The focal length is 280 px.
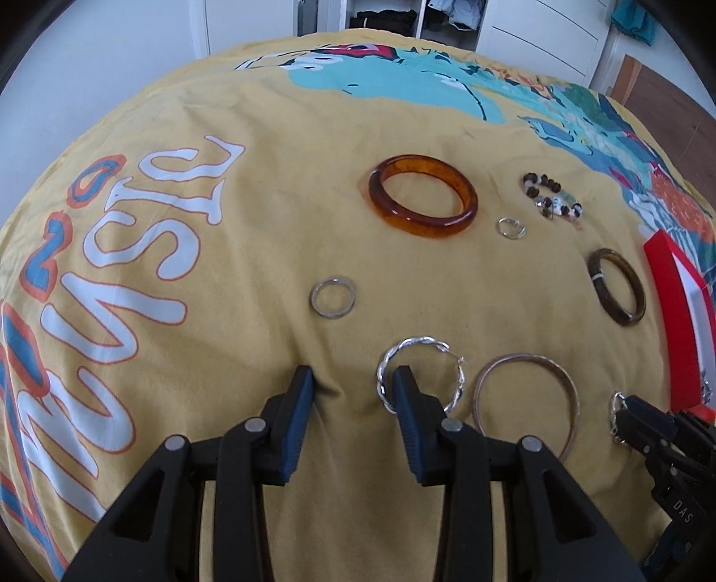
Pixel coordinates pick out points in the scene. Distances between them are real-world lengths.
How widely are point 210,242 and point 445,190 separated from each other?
156 millimetres

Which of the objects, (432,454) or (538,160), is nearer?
(432,454)

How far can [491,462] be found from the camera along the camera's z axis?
0.062m

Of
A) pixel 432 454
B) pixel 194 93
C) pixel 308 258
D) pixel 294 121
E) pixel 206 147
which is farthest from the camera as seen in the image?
pixel 194 93

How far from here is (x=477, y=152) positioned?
0.205 metres

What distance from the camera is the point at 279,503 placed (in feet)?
0.255

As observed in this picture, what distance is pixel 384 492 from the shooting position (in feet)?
0.282

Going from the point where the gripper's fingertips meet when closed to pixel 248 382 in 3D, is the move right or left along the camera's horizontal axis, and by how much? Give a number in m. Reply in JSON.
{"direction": "left", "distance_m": 0.042}

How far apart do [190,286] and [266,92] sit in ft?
0.906

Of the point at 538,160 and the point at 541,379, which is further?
the point at 538,160

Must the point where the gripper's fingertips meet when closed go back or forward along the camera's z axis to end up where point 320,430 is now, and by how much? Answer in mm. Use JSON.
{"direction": "back", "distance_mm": 34}

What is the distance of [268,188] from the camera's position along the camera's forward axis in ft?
0.523

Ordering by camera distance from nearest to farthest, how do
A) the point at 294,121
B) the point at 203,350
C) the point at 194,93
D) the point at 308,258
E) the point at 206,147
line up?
the point at 203,350
the point at 308,258
the point at 206,147
the point at 294,121
the point at 194,93

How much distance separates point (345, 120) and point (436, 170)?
10.1 cm

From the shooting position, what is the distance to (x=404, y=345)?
0.120m

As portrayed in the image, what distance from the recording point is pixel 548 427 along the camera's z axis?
10.3 cm

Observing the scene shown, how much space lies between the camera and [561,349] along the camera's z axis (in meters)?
0.124

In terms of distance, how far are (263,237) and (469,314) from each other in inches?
4.53

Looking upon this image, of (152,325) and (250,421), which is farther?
(152,325)

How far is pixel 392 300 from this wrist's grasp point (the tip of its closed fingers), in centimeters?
4.0

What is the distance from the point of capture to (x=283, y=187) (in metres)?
0.161

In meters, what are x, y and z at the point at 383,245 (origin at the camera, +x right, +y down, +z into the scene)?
(0.016, -0.030, 0.146)

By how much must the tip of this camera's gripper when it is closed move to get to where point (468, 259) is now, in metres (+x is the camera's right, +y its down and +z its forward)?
(0.066, -0.059, 0.018)

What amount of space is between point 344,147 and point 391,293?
13.0 cm

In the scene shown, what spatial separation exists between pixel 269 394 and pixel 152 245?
11.5cm

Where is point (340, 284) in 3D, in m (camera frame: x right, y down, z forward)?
(-0.007, -0.008, 0.132)

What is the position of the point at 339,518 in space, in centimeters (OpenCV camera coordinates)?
(-0.5, 7.9, 7.8)
